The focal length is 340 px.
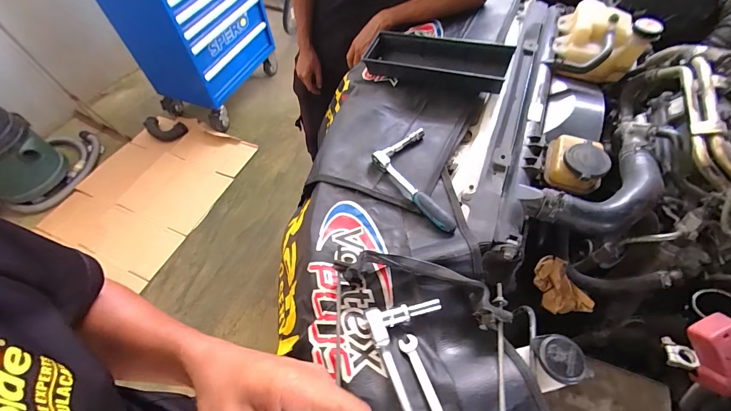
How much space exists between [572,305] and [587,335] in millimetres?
119

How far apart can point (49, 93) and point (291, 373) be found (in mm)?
1966

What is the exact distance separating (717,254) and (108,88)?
2.34 metres

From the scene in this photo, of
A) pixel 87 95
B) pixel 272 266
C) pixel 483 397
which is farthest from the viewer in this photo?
pixel 87 95

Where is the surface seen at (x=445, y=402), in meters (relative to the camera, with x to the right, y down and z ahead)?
(0.084, 0.207, 0.354)

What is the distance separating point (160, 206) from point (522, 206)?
166.8cm

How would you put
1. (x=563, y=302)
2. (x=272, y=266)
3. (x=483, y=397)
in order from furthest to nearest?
(x=272, y=266)
(x=563, y=302)
(x=483, y=397)

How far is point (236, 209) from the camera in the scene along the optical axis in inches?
65.81

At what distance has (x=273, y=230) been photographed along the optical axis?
63.75 inches

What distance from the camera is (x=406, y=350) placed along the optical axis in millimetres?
392

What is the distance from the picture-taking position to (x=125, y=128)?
1.75 meters

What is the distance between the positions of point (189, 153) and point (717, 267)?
194.7 cm

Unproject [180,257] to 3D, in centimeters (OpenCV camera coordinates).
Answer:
(-82.2, 22.9, 149.7)

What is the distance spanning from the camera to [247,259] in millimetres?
1504

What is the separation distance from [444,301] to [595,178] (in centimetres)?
31.1

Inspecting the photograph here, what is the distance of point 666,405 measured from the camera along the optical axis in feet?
1.69

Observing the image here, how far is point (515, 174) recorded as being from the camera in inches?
21.14

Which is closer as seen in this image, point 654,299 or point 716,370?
point 716,370

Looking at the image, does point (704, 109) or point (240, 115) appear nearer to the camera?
point (704, 109)

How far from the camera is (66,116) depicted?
1.65 m

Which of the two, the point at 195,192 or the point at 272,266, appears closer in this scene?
the point at 272,266

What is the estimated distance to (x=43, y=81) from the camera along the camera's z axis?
1.45 meters

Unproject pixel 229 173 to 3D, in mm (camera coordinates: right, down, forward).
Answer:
(-701, -165, 1743)
